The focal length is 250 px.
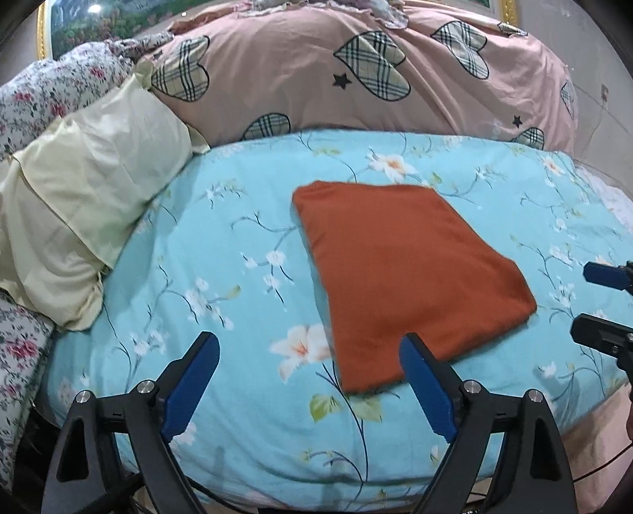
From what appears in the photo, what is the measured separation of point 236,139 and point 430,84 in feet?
1.769

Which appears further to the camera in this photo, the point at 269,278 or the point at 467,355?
the point at 269,278

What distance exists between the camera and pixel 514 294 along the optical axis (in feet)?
0.742

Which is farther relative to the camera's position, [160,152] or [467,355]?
[160,152]

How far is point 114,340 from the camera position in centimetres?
24.3

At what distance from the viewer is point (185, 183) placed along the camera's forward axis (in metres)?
0.500

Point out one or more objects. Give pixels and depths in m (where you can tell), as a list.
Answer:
- flowered quilt [37,102]
- pale yellow pillow [82,204]
- blue flowered bedsheet [233,245]: 0.366 m
- rust-orange garment [408,277]: 0.256 m

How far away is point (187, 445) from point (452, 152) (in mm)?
740

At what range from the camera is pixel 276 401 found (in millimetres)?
201

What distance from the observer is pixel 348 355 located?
0.217 meters

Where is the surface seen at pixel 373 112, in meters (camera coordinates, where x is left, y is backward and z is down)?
(-0.146, -0.549, -0.367)

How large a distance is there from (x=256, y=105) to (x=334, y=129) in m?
0.209

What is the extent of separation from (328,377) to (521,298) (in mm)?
241

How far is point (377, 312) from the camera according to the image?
234mm

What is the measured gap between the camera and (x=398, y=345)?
0.713 ft

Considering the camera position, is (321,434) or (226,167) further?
(226,167)

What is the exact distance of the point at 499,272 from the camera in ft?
0.812

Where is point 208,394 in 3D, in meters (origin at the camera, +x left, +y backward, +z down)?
(0.107, -0.204, 0.136)
